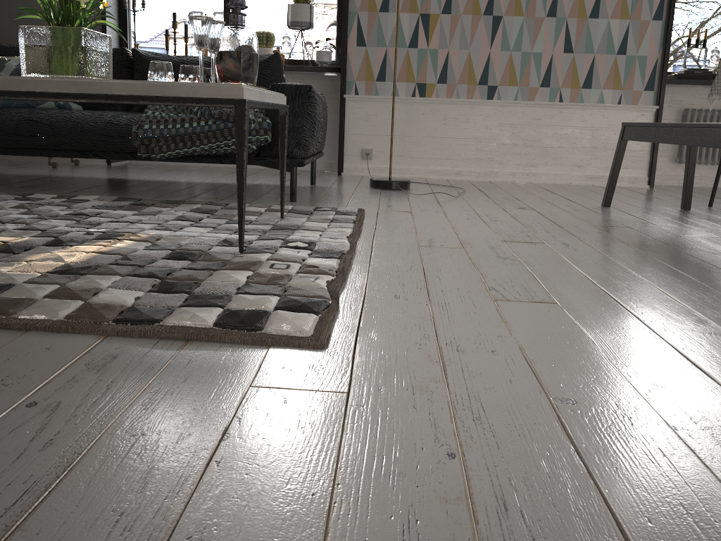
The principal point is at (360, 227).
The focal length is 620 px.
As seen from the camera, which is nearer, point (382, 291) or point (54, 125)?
point (382, 291)

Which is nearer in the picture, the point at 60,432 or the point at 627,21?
the point at 60,432

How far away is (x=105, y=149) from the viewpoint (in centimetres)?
308

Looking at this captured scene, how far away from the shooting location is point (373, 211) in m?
2.91

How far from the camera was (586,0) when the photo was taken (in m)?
4.45

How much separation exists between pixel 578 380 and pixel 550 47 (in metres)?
3.93

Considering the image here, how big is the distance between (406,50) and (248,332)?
12.3 ft

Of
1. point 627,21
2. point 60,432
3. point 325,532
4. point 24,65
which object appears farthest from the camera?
point 627,21

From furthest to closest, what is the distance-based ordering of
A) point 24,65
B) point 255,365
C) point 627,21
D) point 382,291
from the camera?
point 627,21 → point 24,65 → point 382,291 → point 255,365

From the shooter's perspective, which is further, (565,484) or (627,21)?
(627,21)

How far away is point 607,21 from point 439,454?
173 inches

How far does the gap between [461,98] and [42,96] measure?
3.30 meters

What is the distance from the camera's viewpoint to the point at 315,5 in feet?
112

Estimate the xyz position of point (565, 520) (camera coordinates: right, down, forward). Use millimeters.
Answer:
(224, 321, 683)

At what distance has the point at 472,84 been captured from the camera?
15.0 ft

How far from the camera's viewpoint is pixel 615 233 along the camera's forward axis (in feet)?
8.38

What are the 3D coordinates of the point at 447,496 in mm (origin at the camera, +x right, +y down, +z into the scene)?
(99, 305, 708)

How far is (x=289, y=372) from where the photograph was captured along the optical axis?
3.44 ft

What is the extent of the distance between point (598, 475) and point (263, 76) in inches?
125

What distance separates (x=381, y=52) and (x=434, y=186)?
1.15 meters

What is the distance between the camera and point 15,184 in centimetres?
340

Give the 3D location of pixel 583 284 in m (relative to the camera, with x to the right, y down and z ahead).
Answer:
(0.62, 0.16, 1.72)

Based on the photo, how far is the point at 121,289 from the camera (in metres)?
1.42
